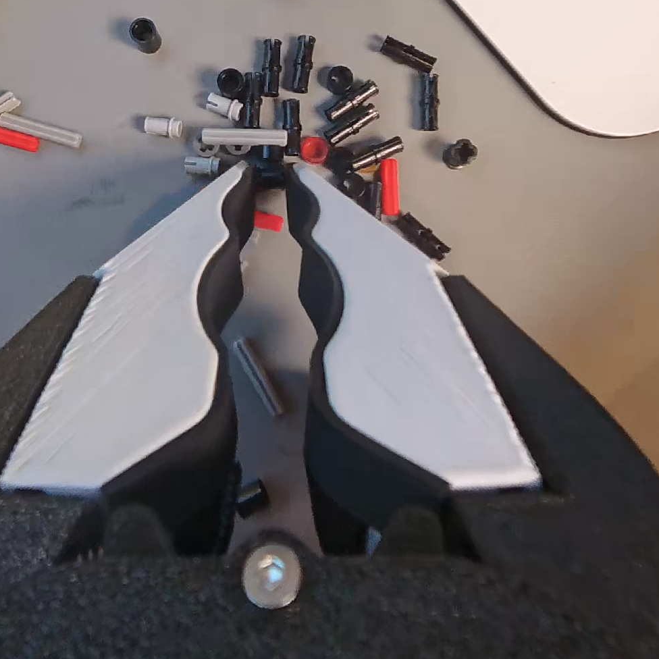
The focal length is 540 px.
Compared with point (475,514), point (113,41) is farther from the lens by 7.2cm.
The photo places point (189,405) at a depth of 7.4cm.
Point (435,283) is at a depth of 9.6cm.
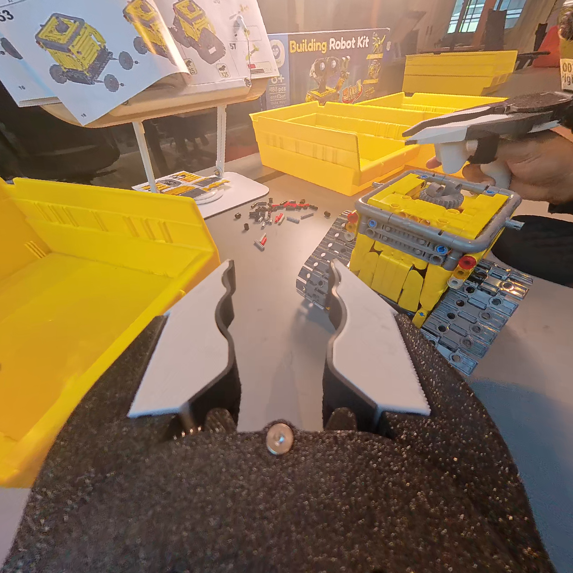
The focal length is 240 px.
Compared with the empty yellow bin at pixel (93,279), the blue kit box at pixel (328,68) is farther from the lens by 27.5cm.
The photo places point (16,509) at a depth of 14.9cm.
The pins at pixel (276,210) are at a depth of 41.6cm.
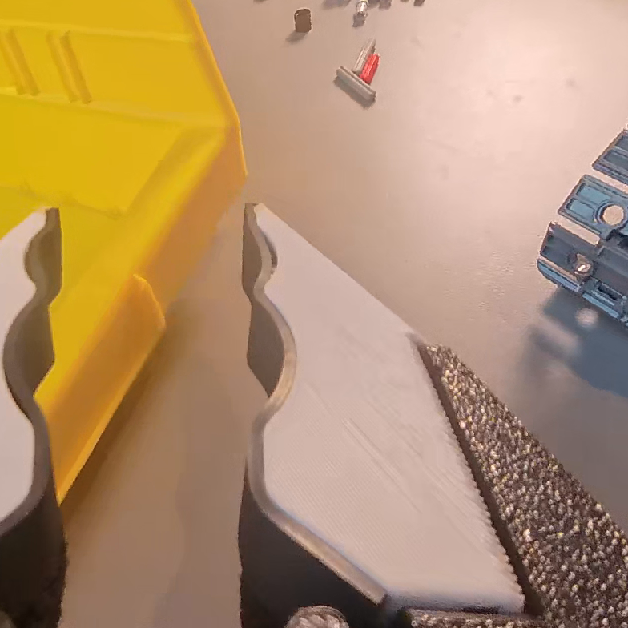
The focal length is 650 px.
Compared with point (183,607), the worktop at pixel (436,178) is farther from the lens by 7.9cm.
The photo places point (487,513) at a depth of 7.9cm.
Point (46,124) is at a depth of 21.7cm.
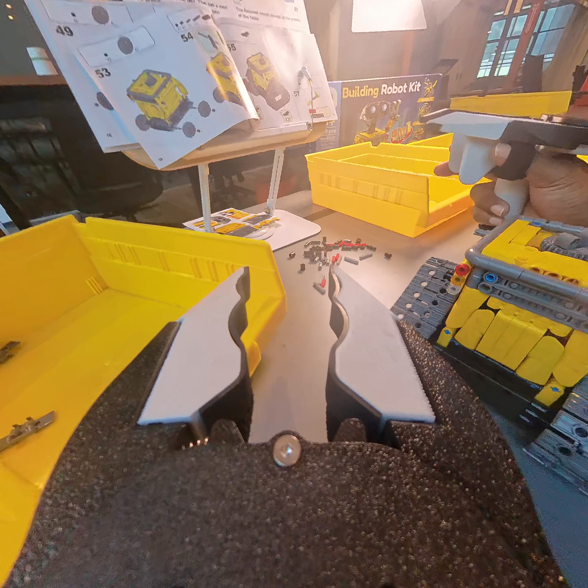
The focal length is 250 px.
Compared with point (180,546), the yellow bin at pixel (95,305) is farther from the lens by 28.3cm.
The photo places the kit box at pixel (385,108) at a depth of 59.5cm.
Point (31,328) is at a depth of 28.3cm.
